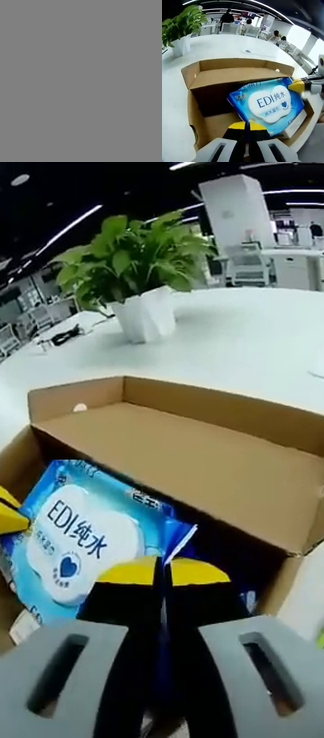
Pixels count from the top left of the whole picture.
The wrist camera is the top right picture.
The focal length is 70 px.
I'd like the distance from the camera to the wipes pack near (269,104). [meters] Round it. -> About 0.13 meters
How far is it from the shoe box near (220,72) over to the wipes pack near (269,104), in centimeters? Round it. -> About 16 centimeters
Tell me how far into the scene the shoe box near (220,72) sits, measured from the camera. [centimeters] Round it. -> About 20 centimeters
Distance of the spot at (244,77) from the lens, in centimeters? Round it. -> About 15 centimeters
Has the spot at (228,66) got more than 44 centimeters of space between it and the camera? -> No
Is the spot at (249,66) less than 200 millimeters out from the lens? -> No
